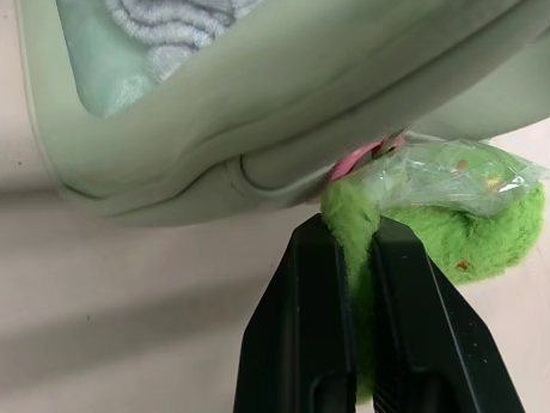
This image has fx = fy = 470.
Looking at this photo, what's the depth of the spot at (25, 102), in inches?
Close to 4.8 inches.
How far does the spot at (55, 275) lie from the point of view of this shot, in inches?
Depth: 4.8 inches.
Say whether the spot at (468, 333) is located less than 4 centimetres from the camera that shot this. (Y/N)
N
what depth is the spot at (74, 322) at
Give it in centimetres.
Roughly 12.4 centimetres.
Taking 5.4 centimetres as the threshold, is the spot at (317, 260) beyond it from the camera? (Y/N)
Y
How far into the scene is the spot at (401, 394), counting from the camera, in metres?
The depth is 0.062 metres.
